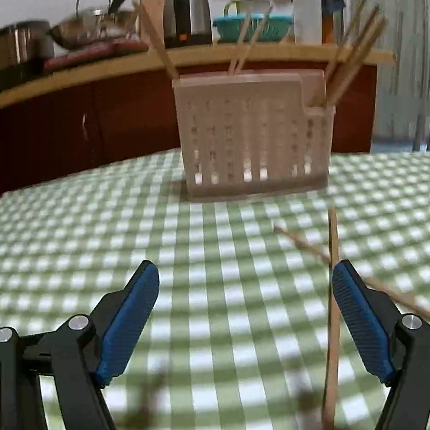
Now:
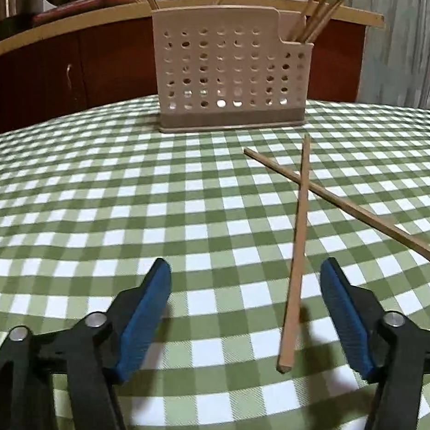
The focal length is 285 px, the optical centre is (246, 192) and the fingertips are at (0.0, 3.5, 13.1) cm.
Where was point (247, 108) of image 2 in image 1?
[273, 179]
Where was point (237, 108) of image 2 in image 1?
[263, 180]
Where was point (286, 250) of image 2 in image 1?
[322, 338]
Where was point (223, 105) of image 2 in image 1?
[249, 177]
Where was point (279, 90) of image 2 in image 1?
[303, 158]
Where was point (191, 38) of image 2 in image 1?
[215, 110]
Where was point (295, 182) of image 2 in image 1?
[326, 262]
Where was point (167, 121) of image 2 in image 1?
[194, 192]
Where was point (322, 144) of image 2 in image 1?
[346, 212]
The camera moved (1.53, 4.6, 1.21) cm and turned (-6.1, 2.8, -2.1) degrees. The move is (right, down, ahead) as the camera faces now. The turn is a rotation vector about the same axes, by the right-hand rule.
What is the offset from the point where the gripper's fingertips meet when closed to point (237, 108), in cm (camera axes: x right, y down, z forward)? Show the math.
Same point in image 1: (263, 180)
Lens distortion: small
Without the rotation = (263, 180) rotated by (6.1, -2.8, 2.1) degrees = (250, 150)
Parallax in y = 150 − 108 = 42 px
Pixels from centre = 150 − 192 = -42 px
Depth = (focal length × move down − pixels from centre × move ahead) ÷ parallax = (285 × 4.6 − (-42) × 1.21) ÷ 42 = (1311 − (-50.82)) ÷ 42 = 1361.82 ÷ 42 = 32.4 cm
Right of the camera ≈ -1.1 cm
Down from the camera ≈ -9.9 cm
Offset = (right, down, depth) − fingertips = (-1.1, -9.9, 32.4) − (0.0, 3.5, 13.1) = (-1.1, -13.4, 19.3) cm
Between the fingers? no
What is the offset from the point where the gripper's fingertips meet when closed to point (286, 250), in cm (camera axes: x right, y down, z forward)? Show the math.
Same point in image 1: (322, 338)
Lens distortion: too large to triangulate
Estimated depth ≈ 17.4 cm
Right of the camera = (x − centre x) × depth ÷ focal length = (286 − 246) × 17.4 ÷ 285 = 2.4 cm
Down from the camera = (y − centre y) × depth ÷ focal length = (250 − 192) × 17.4 ÷ 285 = 3.5 cm
Offset = (right, down, depth) − fingertips = (2.4, 3.5, 17.4) − (0.0, 3.5, 13.1) = (2.4, 0.0, 4.3) cm
Between the fingers? no
